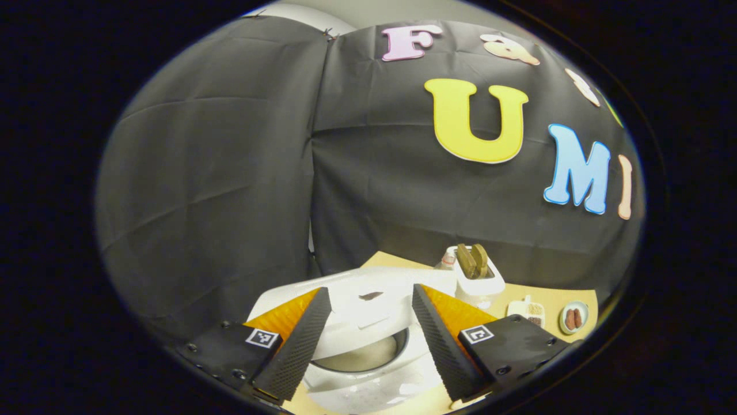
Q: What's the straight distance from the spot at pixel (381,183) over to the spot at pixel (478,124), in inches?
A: Approximately 16.2 inches
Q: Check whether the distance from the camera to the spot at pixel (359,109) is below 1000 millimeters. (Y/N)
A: Y
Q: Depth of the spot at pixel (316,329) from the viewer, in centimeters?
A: Approximately 9.9 centimeters
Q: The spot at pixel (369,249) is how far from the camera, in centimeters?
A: Approximately 77.5 centimeters
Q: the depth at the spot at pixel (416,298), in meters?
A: Approximately 0.135 meters
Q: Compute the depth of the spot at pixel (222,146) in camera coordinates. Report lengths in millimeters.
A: Approximately 429 millimeters
